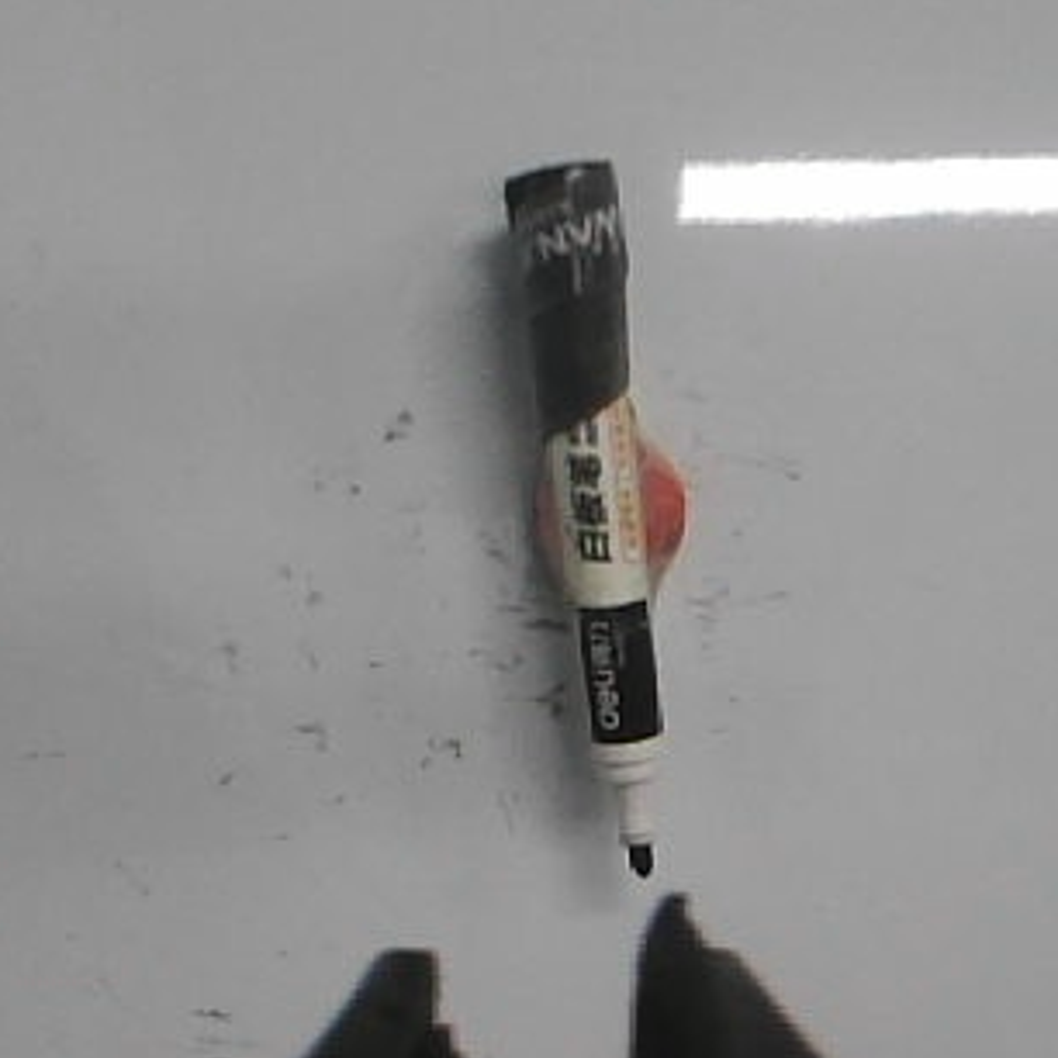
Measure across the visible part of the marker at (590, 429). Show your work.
Real size ≈ 13.6 cm
Edges: (558, 168), (646, 875)
Apparent size = sqrt((646 - 558)^2 + (875 - 168)^2) = 712 px
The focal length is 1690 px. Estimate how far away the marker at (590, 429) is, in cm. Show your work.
Depth = focal length * real size / apparent size = 1690 * 13.6 / 712 = 32.3 cm
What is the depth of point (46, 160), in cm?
32.3
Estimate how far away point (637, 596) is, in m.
0.321
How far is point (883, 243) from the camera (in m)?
0.328
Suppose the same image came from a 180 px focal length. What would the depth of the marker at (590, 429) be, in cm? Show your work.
Depth = focal length * real size / apparent size = 180 * 13.6 / 712 = 3.4 cm
